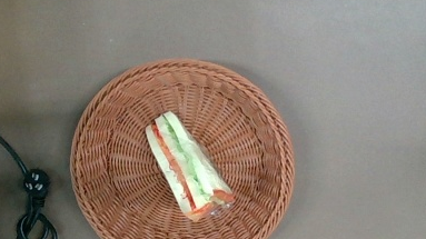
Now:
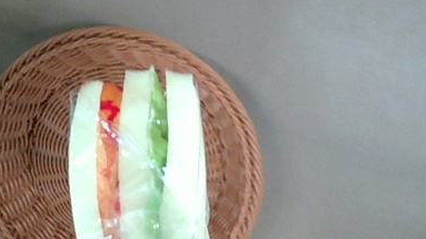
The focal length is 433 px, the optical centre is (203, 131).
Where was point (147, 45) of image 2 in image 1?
[165, 67]
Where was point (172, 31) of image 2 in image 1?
[177, 52]
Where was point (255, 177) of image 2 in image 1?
[280, 127]
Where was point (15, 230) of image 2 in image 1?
out of view
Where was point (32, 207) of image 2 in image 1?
[131, 222]
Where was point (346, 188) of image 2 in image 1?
[352, 109]
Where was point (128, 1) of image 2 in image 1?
[138, 45]
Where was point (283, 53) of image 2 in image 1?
[261, 33]
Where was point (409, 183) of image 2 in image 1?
[398, 85]
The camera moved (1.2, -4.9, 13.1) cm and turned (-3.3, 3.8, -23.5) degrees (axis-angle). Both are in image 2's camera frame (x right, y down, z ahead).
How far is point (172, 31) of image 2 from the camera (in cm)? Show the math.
Match in image 1: (177, 52)
Lens distortion: small
With the camera's turn undone = (177, 52) rotated by (3.3, -3.8, 23.5) degrees = (188, 17)
Parallax in x = 188 − 172 = 16 px
Pixels from centre = 188 − 203 = -15 px
Depth = (focal length × move right − pixels from centre × move ahead) / parallax = (433 × 1.2 − (-15) × 13.1) / 16 = (519.6 − (-196.5)) / 16 = 716.1 / 16 = 44.8 cm
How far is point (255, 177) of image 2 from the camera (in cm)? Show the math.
Match in image 1: (280, 127)
Lens distortion: small
With the camera's turn undone = (280, 127) rotated by (3.3, -3.8, 23.5) degrees = (252, 128)
Parallax in y = 128 − 177 = -49 px
Pixels from centre = 128 − 131 = -3 px
Depth = (focal length × move down − pixels from centre × move ahead) / parallax = (433 × (-4.9) − (-3) × 13.1) / (-49) = (-2121.7 − (-39.3)) / (-49) = -2082.4 / (-49) = 42.5 cm
